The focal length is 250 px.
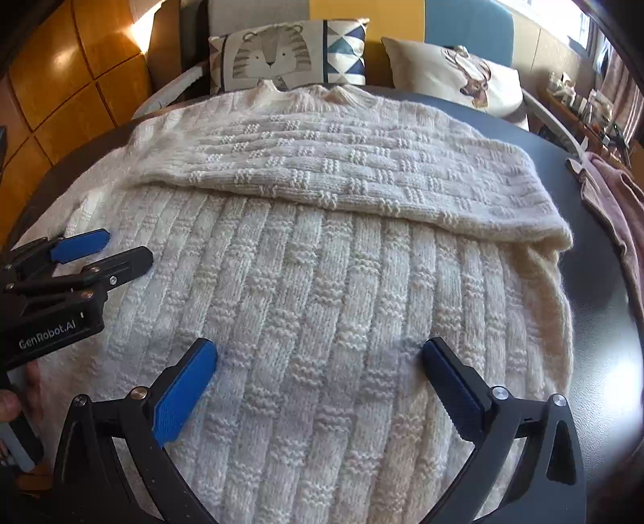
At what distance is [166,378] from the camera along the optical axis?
0.07 meters

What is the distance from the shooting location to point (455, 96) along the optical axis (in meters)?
0.49

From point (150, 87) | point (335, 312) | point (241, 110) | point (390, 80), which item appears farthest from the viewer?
point (150, 87)

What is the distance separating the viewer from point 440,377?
0.08 meters

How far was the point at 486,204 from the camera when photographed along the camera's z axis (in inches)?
5.60

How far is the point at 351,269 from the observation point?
4.87 inches

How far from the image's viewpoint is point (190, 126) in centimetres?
21.8

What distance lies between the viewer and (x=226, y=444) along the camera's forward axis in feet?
0.27

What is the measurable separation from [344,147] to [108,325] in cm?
20.4

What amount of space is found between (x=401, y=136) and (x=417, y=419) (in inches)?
7.87

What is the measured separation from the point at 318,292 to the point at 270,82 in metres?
0.28

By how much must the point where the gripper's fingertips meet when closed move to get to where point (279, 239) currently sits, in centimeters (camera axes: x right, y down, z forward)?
(-2.2, -5.2, 0.6)

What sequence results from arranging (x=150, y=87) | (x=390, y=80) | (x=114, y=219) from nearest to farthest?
(x=114, y=219)
(x=390, y=80)
(x=150, y=87)

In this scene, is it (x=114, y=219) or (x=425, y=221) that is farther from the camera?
(x=114, y=219)

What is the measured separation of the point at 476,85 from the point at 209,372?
86.0cm

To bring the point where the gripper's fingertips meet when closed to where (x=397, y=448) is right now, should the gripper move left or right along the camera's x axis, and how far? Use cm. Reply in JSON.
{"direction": "right", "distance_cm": 3.4}

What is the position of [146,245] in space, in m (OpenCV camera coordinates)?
(-0.119, -0.016, 0.142)

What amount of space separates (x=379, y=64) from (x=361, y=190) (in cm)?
73.8

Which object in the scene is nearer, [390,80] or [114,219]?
[114,219]

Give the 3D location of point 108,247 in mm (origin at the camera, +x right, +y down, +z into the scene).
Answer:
(-169, -16, 146)

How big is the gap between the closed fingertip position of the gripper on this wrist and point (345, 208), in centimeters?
7.4

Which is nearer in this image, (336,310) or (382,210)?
(336,310)

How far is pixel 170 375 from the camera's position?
7.2 centimetres

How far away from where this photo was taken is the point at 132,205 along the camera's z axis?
16.6 cm

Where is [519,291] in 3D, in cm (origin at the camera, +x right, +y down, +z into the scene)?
(12.7, 1.5, 11.6)

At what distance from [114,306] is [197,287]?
0.07 m

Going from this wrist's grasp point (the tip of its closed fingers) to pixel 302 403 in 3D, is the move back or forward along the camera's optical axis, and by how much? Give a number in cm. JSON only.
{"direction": "back", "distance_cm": 3.6}
